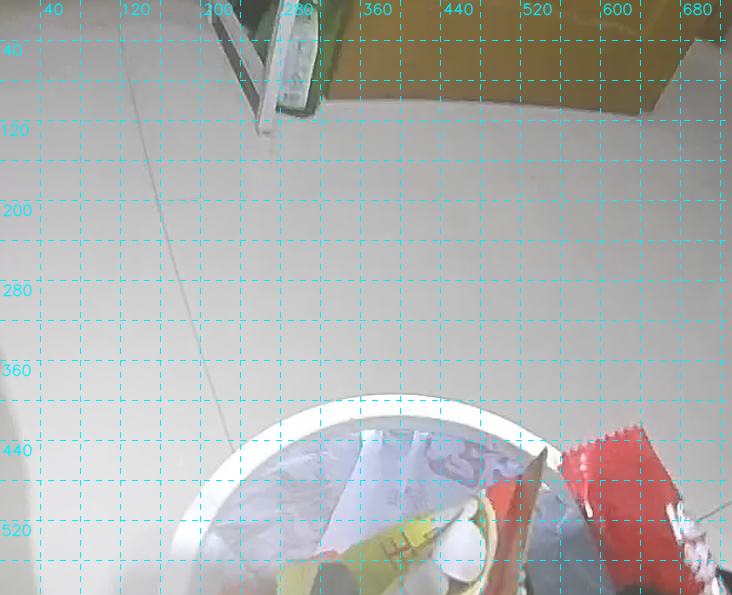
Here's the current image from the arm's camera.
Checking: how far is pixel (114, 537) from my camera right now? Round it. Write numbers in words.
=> forty-nine centimetres
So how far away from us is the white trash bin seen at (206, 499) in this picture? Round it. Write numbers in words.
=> twenty-six centimetres
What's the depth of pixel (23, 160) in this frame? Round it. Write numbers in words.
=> seventy-eight centimetres
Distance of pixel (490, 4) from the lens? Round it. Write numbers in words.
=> ninety-eight centimetres
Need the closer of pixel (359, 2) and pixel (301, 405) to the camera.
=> pixel (301, 405)
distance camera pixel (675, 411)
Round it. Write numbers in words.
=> seventy-four centimetres
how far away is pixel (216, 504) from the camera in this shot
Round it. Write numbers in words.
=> twenty-six centimetres
